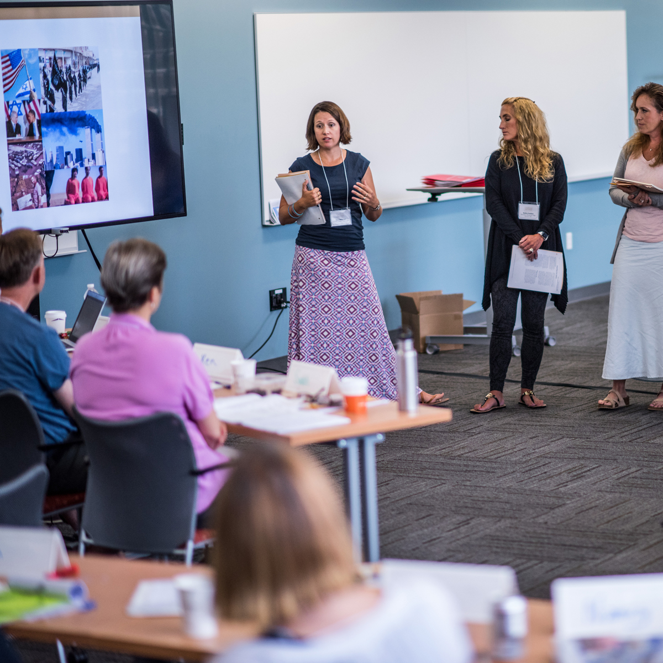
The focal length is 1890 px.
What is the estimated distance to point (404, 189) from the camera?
46.6ft

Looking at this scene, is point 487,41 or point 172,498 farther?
point 487,41

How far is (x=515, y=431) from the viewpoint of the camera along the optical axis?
9805mm

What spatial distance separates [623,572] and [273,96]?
265 inches

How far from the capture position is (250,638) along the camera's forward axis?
2.30 metres

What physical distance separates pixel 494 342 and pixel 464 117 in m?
4.77

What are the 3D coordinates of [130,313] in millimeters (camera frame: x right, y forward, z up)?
(-530, 4980, 47)

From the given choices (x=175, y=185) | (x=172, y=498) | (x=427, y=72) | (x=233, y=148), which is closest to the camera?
(x=172, y=498)

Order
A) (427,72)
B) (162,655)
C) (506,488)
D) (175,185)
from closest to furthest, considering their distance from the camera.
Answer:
(162,655), (506,488), (175,185), (427,72)

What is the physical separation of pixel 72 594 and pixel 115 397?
163 centimetres

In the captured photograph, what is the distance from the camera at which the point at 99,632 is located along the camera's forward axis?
120 inches

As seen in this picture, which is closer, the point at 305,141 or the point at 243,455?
the point at 243,455

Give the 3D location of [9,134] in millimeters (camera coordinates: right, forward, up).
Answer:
(-1540, 9055, 942)

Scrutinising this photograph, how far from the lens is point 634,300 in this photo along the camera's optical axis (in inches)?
399

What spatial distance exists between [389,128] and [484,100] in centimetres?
155

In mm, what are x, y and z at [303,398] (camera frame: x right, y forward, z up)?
(-89, 5898, -207)

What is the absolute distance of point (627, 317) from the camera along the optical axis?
10180 mm

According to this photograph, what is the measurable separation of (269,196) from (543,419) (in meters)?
3.18

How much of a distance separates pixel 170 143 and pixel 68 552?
3888 mm

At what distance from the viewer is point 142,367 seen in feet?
15.7

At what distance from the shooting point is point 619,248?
10.1 m

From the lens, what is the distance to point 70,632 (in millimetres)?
3072

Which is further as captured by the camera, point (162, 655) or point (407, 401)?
point (407, 401)
